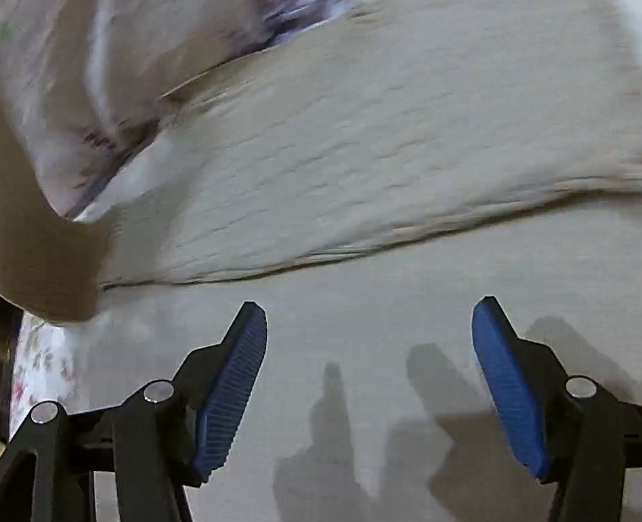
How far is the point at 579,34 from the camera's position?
0.166 meters

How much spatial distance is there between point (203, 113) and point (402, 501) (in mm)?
337

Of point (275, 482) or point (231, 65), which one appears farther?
point (231, 65)

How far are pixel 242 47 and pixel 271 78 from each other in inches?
2.05

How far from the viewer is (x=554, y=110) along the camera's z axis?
0.541 feet

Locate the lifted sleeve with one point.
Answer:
[26,207]

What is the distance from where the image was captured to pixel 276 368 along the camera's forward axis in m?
0.210

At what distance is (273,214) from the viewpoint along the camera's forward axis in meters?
0.250

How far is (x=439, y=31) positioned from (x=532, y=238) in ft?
0.484

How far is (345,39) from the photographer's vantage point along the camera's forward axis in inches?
10.50

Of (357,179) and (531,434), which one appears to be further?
(357,179)

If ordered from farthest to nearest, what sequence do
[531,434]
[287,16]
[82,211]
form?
[82,211] > [287,16] > [531,434]

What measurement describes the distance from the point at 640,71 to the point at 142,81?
1.259ft

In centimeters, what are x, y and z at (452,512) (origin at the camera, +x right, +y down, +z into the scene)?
(4.7, 10.1, 13.7)

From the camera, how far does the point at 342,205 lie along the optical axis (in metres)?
0.219

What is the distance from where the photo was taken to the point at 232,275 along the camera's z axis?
0.255 m

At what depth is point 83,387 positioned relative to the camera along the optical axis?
13.13 inches

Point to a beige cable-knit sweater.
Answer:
[405, 139]

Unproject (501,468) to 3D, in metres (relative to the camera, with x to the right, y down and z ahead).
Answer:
(0.064, 0.080, 0.132)
